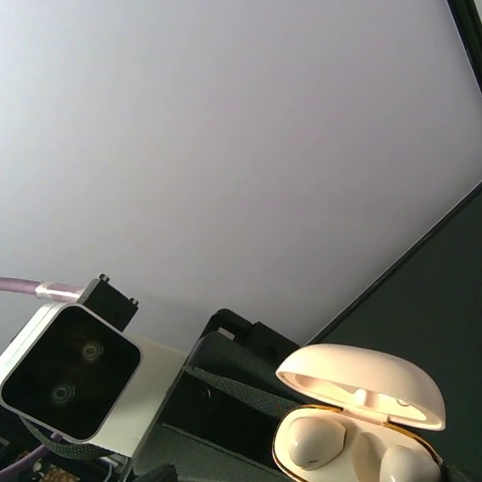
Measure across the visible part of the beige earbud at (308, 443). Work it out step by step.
Physical size ≈ 1.7 cm
Edge pixels: (287, 443), (343, 443)
Size in the image = 343 - 287 = 56 px
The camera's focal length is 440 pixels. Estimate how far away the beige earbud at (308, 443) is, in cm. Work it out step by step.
Depth = focal length · physical size / size in the image = 440 · 1.7 / 56 = 13.4 cm
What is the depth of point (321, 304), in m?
0.837
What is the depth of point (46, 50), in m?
0.546
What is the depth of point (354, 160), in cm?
77.2
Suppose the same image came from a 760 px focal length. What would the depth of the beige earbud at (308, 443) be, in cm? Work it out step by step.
Depth = focal length · physical size / size in the image = 760 · 1.7 / 56 = 23.1 cm
